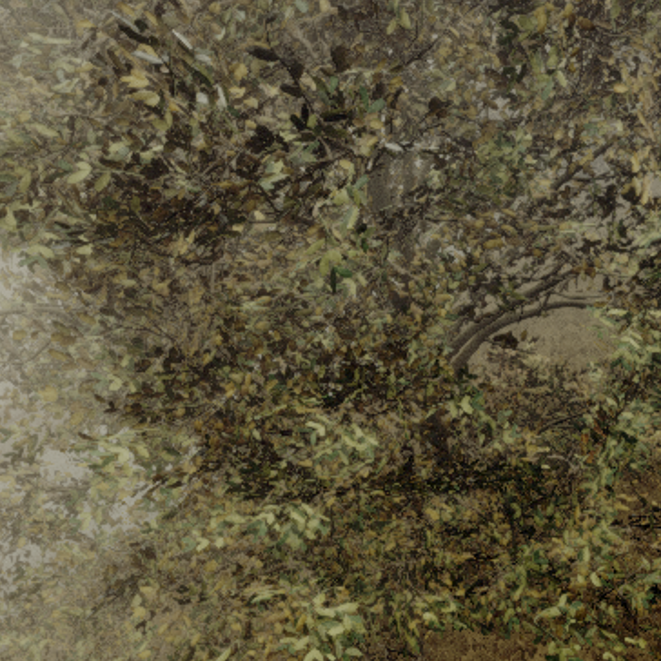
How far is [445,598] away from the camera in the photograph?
22.4 ft

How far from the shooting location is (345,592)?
5.54 m

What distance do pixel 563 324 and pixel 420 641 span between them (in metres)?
14.4

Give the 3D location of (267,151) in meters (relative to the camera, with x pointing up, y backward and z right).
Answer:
(1.34, -4.47, -0.45)

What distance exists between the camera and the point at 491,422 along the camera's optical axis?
7697mm

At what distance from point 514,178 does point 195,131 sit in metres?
4.59

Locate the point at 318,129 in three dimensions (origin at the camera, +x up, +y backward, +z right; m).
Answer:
(1.32, -3.90, -0.06)

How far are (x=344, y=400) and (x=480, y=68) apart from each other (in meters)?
4.56

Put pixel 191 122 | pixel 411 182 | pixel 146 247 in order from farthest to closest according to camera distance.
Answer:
pixel 411 182, pixel 146 247, pixel 191 122

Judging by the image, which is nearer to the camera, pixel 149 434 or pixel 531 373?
pixel 149 434

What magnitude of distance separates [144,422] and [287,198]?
91.5 inches

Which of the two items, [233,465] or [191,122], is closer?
[191,122]

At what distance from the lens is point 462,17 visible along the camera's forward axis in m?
5.70

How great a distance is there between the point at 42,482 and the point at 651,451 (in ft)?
36.3

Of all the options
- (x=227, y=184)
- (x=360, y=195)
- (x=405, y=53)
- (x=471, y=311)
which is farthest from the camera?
(x=471, y=311)

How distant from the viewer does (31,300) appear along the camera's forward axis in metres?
9.71

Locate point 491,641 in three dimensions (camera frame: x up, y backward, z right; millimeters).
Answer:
(-6089, -10955, 3170)

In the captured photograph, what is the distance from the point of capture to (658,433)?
10.8m

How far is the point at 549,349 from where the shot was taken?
1852cm

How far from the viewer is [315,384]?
6.02 metres

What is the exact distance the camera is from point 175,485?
5138mm

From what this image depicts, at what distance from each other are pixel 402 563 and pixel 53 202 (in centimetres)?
582

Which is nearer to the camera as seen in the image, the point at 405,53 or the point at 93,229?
the point at 93,229
